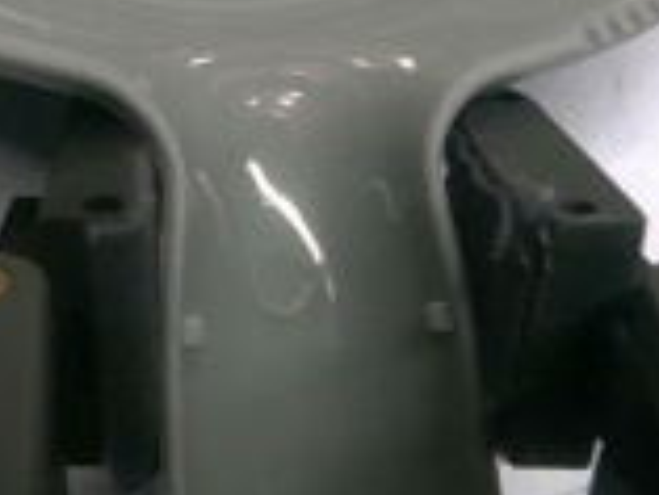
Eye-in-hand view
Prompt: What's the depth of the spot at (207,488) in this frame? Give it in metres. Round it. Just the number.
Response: 0.09

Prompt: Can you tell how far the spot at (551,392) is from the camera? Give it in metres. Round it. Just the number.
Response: 0.09

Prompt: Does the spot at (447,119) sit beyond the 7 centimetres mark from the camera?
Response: yes

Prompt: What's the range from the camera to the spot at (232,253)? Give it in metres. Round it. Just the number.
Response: 0.10

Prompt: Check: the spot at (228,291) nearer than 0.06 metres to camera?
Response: no

